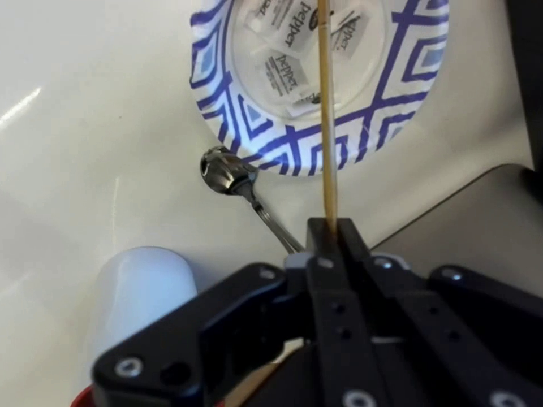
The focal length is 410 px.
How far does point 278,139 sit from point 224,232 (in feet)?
0.306

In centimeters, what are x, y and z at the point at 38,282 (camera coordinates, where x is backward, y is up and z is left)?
(-30.1, -5.9, 17.3)

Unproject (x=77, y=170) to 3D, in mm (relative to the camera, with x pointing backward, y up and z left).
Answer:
(-264, 21, 126)

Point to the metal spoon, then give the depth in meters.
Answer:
(233, 176), 0.279 meters

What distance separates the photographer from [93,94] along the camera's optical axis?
0.794ft

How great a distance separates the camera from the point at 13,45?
0.714ft

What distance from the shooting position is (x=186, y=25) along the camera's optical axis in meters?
0.237

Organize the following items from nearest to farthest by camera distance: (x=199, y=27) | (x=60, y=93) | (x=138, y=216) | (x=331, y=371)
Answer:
(x=331, y=371)
(x=199, y=27)
(x=60, y=93)
(x=138, y=216)

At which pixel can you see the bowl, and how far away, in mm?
[238, 121], 248 mm

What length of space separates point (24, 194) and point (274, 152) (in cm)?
16.4

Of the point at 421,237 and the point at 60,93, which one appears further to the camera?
the point at 421,237

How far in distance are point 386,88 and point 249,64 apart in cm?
9.0

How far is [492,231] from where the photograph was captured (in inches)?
12.72

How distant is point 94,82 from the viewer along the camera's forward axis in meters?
0.239

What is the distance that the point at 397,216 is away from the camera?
1.192 feet

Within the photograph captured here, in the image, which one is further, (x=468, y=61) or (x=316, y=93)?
(x=468, y=61)

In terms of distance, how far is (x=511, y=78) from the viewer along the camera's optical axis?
315 mm

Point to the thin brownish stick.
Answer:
(327,124)

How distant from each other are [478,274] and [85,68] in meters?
0.222

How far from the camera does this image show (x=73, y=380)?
36.7cm
